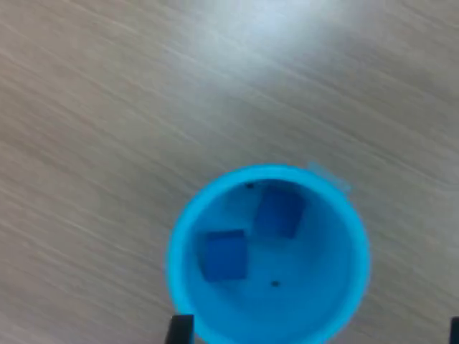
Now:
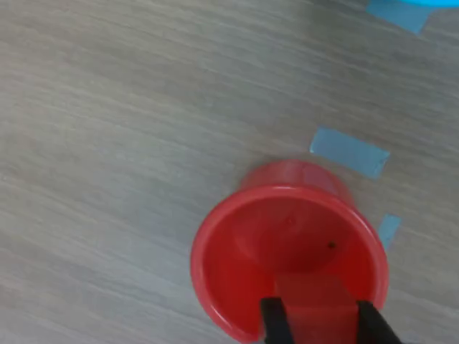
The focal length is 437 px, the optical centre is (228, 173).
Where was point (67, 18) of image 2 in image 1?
out of view
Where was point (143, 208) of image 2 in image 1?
out of view
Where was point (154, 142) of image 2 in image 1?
out of view
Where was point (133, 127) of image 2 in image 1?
out of view
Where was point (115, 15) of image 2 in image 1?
[14, 260]
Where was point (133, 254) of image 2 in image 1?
out of view
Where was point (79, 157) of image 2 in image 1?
out of view
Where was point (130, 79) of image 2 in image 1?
[16, 313]
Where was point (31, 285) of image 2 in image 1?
out of view
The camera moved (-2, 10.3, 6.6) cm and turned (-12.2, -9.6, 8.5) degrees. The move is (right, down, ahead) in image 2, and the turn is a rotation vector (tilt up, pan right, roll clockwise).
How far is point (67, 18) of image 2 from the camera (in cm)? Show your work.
Same point in image 1: out of view, so can't triangulate
Depth by eye ≈ 27.0 cm
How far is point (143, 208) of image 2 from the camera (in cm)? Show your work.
Same point in image 1: out of view, so can't triangulate
Depth by eye ≈ 30.2 cm
